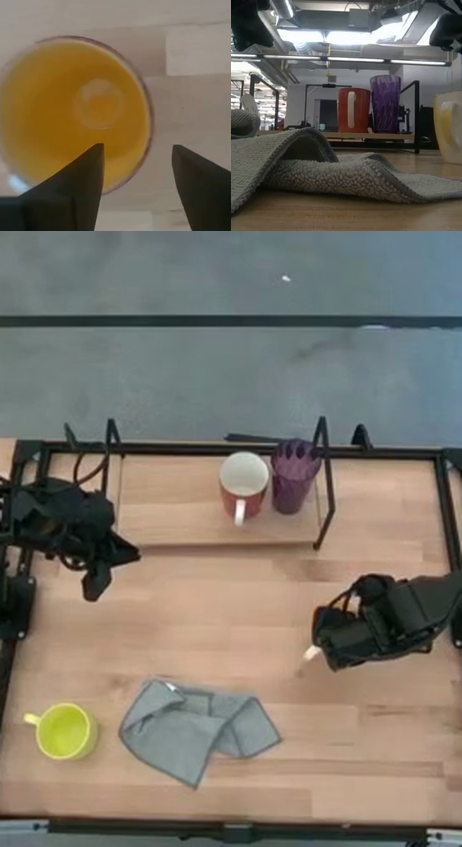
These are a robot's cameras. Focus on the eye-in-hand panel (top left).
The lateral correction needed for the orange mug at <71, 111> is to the left.
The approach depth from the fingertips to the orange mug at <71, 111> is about 82 mm.
